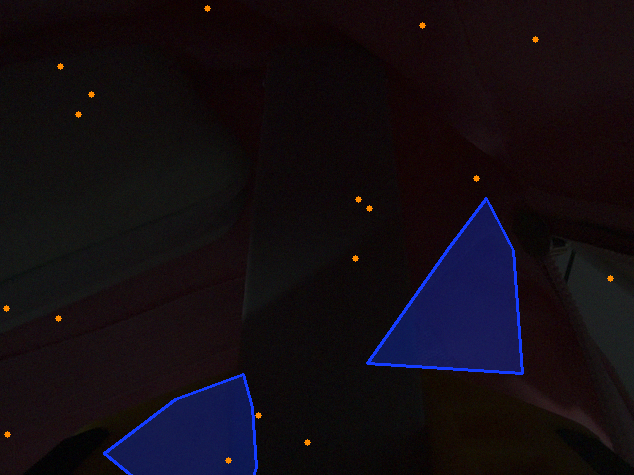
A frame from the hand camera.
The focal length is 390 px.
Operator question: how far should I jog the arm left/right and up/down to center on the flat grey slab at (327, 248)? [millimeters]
right by 0, then up by 32
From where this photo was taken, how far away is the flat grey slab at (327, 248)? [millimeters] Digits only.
88
